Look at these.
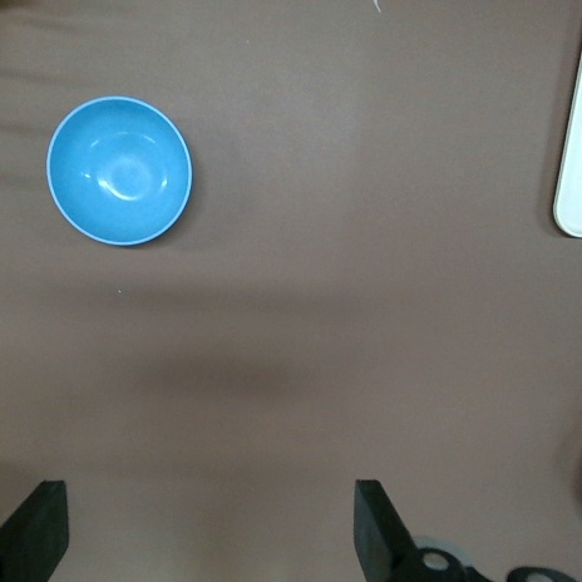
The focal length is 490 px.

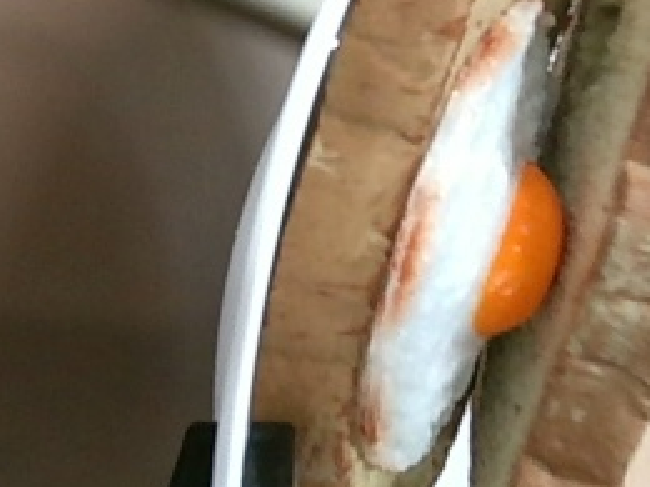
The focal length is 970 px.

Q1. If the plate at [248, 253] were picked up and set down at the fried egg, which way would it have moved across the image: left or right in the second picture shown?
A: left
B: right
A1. B

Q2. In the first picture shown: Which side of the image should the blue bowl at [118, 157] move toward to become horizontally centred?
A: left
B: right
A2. B

